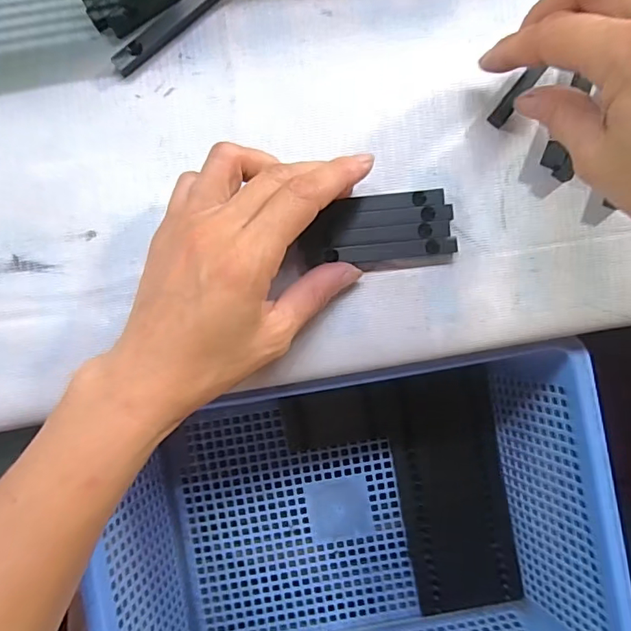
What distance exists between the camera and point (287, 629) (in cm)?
37.9

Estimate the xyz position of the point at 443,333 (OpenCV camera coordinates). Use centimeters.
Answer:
(6.5, 0.9, 26.1)

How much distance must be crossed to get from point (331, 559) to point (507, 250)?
26.7cm

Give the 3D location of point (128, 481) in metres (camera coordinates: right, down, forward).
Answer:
(-0.083, 0.074, 0.220)

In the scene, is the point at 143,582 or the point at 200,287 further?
the point at 143,582

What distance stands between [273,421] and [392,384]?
95mm

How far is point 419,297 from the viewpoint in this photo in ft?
0.855

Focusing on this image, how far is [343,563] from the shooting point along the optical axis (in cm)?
38.5

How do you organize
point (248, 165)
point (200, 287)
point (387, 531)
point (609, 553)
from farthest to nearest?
point (387, 531) > point (609, 553) > point (248, 165) > point (200, 287)

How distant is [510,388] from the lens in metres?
0.358

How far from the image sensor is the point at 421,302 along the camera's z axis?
260mm

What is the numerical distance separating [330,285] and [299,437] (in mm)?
176

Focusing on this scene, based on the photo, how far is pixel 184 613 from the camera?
0.365 meters

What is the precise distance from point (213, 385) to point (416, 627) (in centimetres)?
28.9

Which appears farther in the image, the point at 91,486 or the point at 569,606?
the point at 569,606

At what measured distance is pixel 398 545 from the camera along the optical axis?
0.385 meters

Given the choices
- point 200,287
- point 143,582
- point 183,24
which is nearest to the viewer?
point 200,287

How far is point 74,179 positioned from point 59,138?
2.1cm

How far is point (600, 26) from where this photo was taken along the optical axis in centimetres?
18.3

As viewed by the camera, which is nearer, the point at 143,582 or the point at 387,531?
the point at 143,582

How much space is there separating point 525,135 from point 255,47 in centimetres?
14.3

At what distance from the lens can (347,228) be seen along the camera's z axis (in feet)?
0.837

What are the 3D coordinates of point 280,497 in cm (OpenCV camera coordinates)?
(-2.7, 13.9, 38.1)
